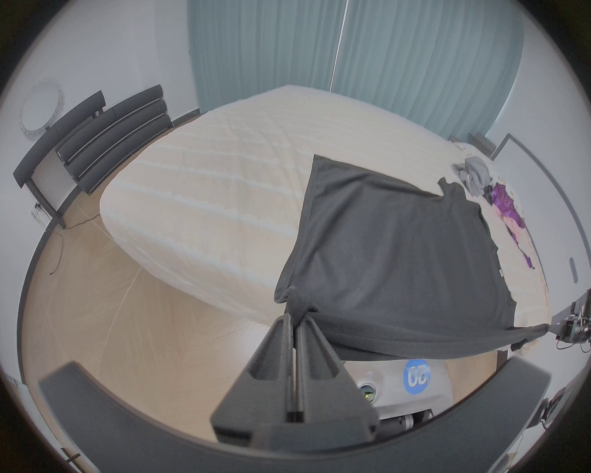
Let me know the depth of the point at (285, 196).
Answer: 26.8 centimeters
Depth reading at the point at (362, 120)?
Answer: 58.6 centimeters
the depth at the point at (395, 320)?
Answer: 17.1 centimeters
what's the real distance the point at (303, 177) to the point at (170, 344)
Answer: 72.1 centimeters
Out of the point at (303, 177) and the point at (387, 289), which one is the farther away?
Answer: the point at (303, 177)
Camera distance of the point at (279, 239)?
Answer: 22.4 centimeters
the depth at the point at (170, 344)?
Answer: 43.2 centimeters
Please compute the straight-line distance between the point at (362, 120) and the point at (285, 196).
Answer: 63.7 centimeters
